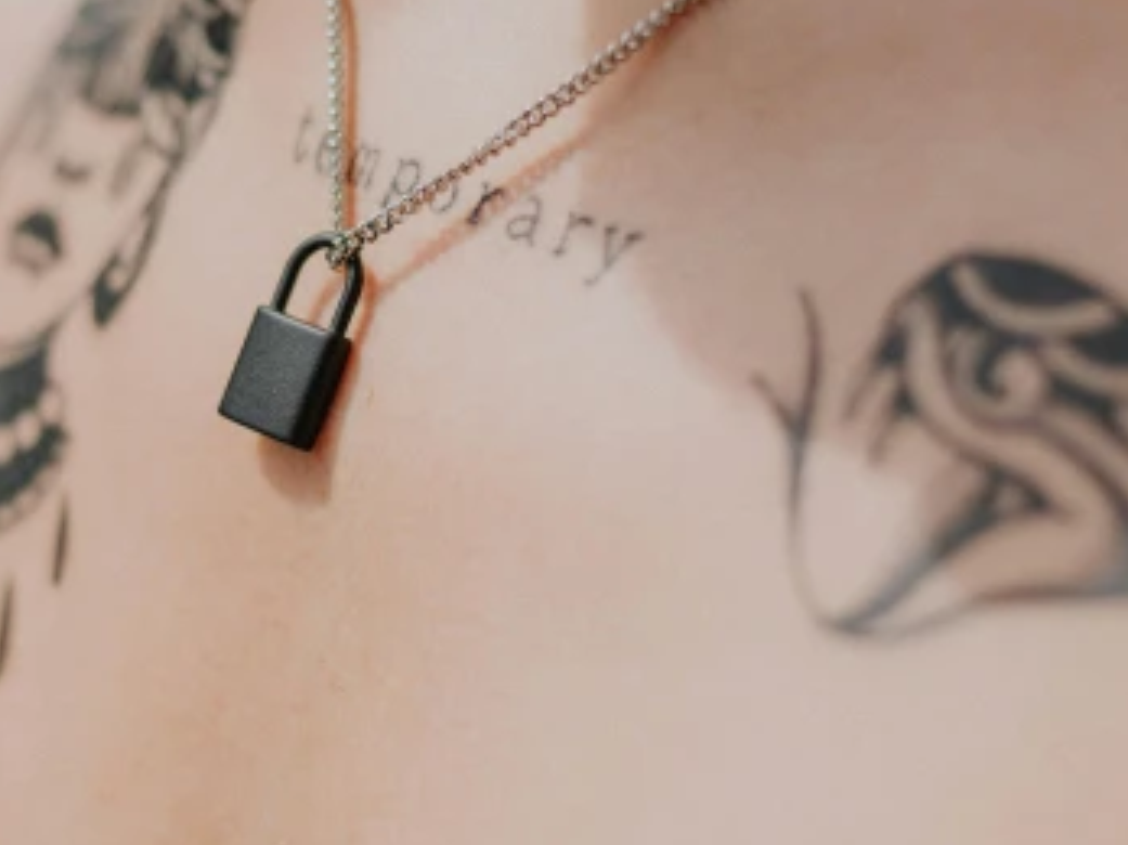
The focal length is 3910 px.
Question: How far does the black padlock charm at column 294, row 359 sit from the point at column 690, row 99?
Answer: 73 millimetres

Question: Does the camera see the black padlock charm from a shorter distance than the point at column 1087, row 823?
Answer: No

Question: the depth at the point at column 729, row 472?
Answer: 543 millimetres

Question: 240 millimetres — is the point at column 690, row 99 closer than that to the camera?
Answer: No

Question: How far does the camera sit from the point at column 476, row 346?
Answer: 582 millimetres

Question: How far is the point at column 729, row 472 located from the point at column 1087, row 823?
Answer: 73 millimetres

